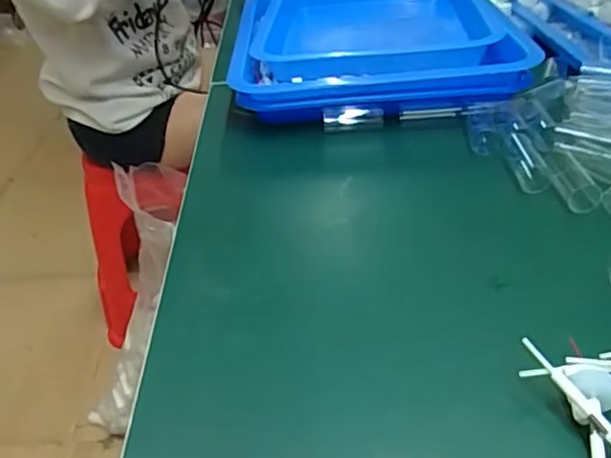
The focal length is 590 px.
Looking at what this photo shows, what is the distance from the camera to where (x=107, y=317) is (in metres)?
1.367

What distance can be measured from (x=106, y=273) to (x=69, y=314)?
0.230 meters

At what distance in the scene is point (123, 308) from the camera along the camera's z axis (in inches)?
52.02

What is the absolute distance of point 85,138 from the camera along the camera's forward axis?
110.4cm

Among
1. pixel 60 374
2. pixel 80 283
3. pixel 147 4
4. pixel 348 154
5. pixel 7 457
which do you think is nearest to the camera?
pixel 348 154

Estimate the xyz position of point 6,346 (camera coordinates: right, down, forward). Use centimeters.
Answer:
(-70.7, 27.9, 142.7)

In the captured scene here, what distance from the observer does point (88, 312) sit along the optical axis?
145.1 cm

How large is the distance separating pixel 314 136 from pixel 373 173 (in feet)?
0.258

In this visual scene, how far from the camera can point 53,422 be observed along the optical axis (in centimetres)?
120.7

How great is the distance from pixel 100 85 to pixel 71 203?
1071mm

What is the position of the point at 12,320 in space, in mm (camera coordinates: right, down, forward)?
(-724, 228, 1490)

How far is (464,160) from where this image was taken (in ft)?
1.434

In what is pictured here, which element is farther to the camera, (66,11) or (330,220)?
(66,11)

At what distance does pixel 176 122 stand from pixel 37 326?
73.6cm

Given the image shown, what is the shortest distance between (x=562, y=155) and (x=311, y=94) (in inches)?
7.88

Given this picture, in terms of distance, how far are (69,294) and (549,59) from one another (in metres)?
1.305

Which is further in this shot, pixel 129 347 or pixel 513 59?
pixel 129 347

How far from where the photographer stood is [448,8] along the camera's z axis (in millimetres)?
725

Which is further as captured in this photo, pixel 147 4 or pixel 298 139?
pixel 147 4

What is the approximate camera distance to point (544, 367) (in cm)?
25.5

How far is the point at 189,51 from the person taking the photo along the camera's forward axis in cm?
114.4

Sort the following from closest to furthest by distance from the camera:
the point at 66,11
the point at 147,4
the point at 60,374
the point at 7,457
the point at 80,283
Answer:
the point at 66,11 → the point at 147,4 → the point at 7,457 → the point at 60,374 → the point at 80,283

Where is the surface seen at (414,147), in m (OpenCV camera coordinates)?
(0.086, -0.064, 0.468)
